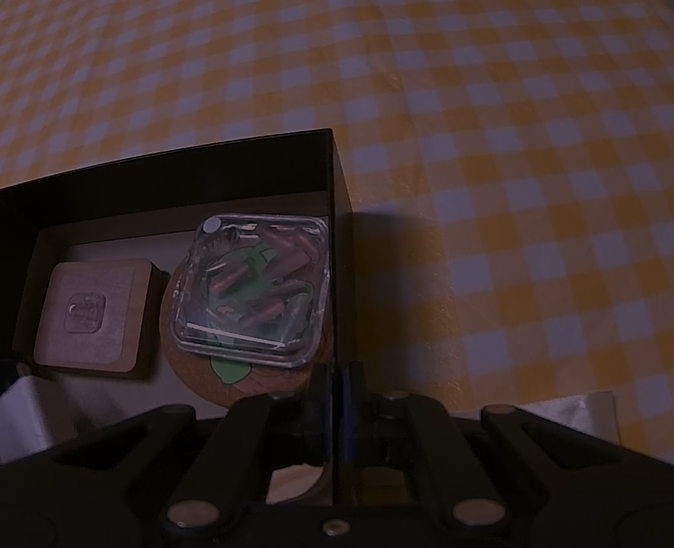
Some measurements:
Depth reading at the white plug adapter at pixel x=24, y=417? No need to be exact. 16cm
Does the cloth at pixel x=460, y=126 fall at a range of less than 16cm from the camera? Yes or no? no
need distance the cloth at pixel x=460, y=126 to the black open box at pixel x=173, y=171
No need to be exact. 17cm
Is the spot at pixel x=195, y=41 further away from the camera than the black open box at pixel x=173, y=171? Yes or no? yes
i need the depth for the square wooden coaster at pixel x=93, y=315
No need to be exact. 24cm
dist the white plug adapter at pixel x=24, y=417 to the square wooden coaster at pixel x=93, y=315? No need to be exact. 9cm
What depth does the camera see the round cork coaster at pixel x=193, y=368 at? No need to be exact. 23cm
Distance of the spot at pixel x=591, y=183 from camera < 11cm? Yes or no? no
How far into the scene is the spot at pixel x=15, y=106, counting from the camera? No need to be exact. 38cm
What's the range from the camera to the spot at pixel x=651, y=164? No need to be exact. 24cm
